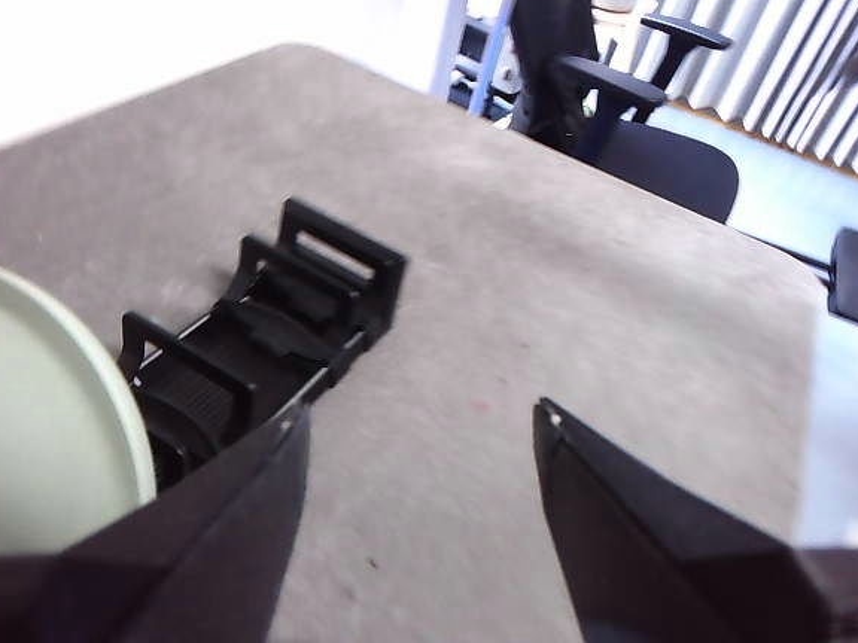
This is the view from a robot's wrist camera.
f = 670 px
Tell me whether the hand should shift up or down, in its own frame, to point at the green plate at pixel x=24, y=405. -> down
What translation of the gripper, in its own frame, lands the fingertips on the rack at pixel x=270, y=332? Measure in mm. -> left by 118 millimetres, down by 145 millimetres, forward by 364 millimetres
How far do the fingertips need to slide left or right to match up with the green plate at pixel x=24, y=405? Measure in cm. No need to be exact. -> left by 18 centimetres
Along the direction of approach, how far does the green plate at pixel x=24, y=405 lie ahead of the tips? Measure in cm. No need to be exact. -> 16 centimetres
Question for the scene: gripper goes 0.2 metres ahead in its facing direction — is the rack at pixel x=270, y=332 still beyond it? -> yep
